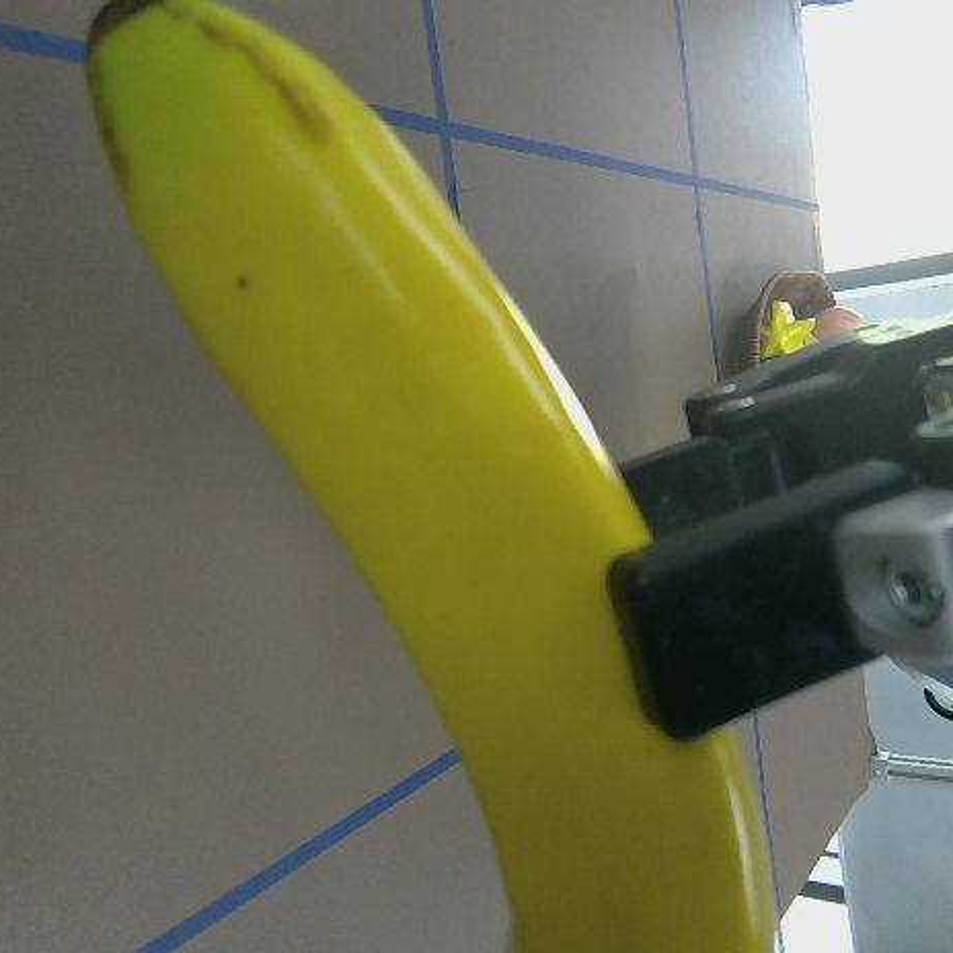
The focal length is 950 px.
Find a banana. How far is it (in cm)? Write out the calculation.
Pixel: (319, 268)
Endpoints: (343, 540), (587, 420)
Apparent size = sqrt((587 - 343)**2 + (540 - 420)**2) = 272 px
True size ~ 3.5 cm
Depth = focal length * true size / apparent size = 950 * 3.5 / 272 = 12.2 cm
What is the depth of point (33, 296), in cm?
39.1
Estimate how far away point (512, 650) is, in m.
0.120
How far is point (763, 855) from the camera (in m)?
0.127
